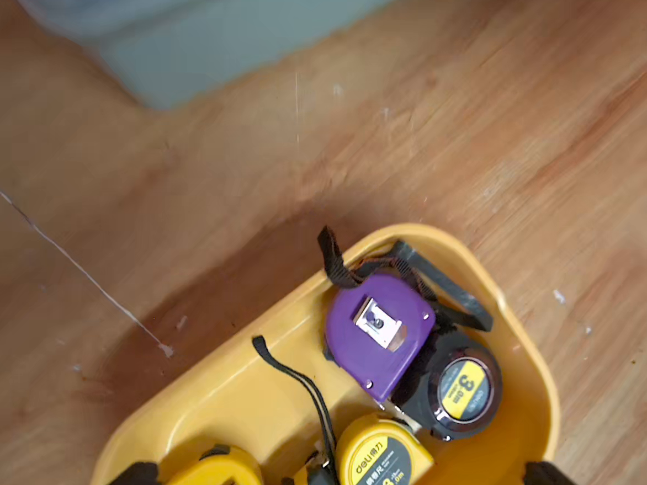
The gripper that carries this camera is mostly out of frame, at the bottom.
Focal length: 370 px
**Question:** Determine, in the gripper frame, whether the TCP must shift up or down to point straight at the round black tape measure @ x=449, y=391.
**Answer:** down

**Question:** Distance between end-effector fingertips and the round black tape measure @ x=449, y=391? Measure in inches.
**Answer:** 6.3

